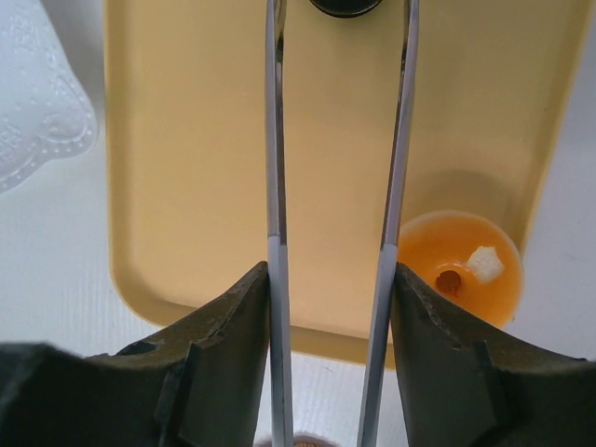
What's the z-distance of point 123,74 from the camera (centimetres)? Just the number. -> 21.5
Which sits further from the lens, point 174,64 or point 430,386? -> point 174,64
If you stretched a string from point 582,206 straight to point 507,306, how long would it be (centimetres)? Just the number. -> 6.7
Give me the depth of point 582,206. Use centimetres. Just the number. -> 19.0
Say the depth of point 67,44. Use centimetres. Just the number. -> 21.7
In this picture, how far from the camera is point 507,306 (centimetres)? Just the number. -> 17.9
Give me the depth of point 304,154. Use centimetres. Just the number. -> 21.0
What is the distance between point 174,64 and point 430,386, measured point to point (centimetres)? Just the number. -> 19.4
